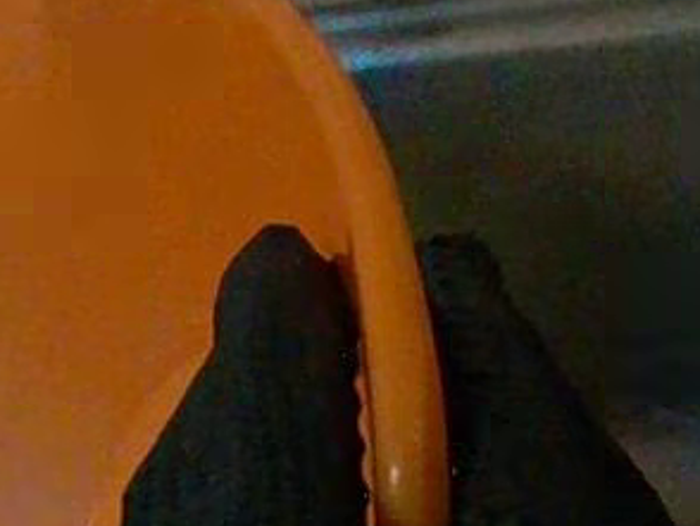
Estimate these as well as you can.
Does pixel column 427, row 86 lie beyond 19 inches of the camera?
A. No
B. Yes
A
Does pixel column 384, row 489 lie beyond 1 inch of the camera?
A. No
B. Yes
B
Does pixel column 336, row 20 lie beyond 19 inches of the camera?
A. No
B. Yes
A
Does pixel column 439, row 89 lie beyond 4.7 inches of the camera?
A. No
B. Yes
B
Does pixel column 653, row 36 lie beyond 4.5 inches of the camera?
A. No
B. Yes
B
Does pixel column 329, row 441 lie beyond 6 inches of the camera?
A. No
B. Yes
A
